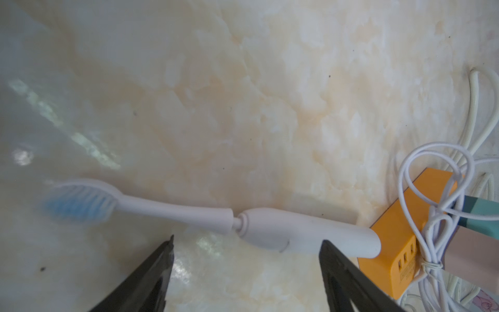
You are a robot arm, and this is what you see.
Printed on a clear overhead transparency and flipped over, which side of the orange power strip at (389, 223) would the electric toothbrush at (269, 229) show up on, left or right?
Options: right | left

right

If a sonar at the camera pinged, whose echo would come back last, the electric toothbrush at (269, 229) or the orange power strip at (389, 223)?
Options: the electric toothbrush | the orange power strip

the orange power strip

Should someone behind the camera, looking the same way, grab the orange power strip at (389, 223) with their left or right hand to avoid reaching across their body?
Options: right | left

right

